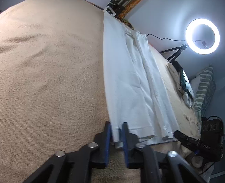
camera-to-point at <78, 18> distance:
226 mm.
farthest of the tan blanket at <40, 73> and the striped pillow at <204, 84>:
The striped pillow.
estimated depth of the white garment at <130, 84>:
201 mm.
